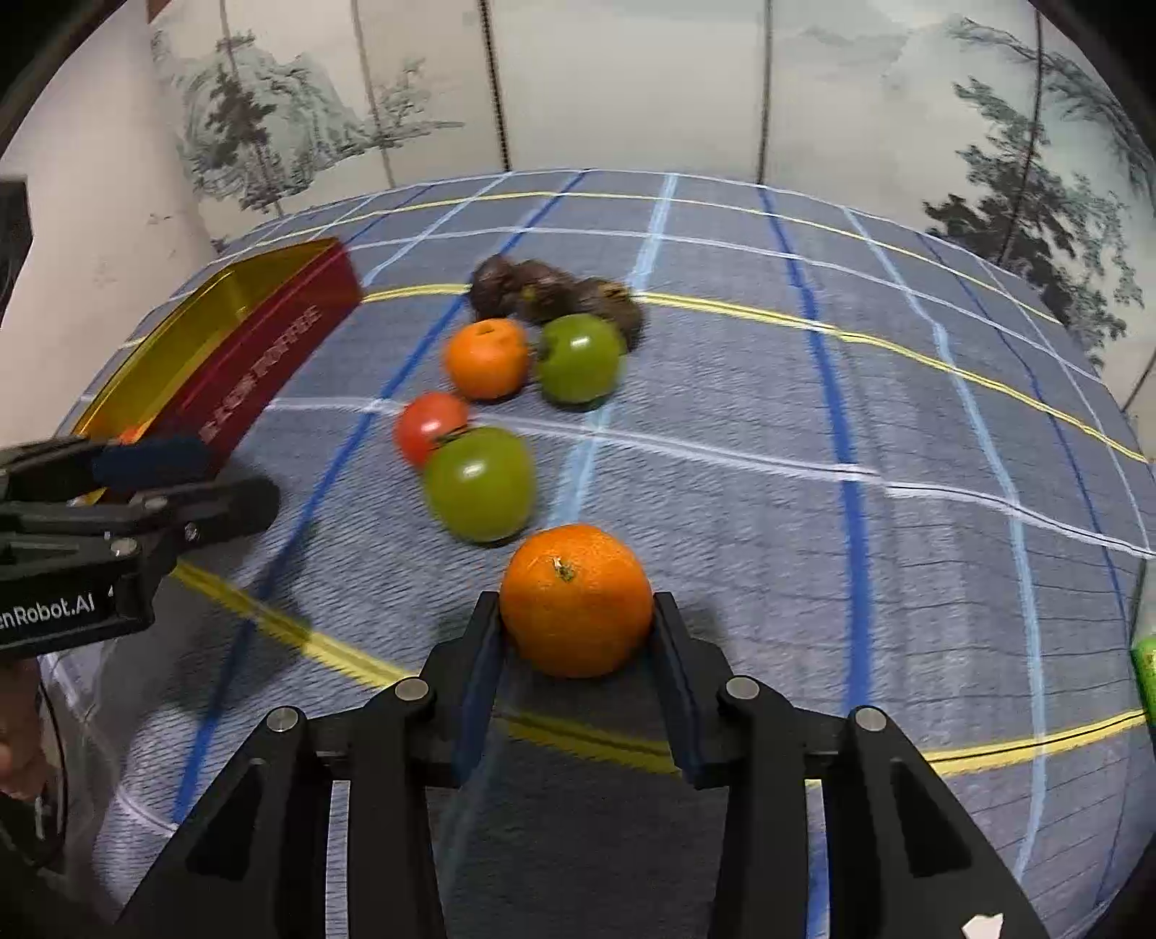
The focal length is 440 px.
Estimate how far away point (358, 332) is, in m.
0.243
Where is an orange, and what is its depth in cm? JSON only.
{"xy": [576, 601], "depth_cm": 9.9}
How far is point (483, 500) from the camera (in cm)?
13.0
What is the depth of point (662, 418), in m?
0.177
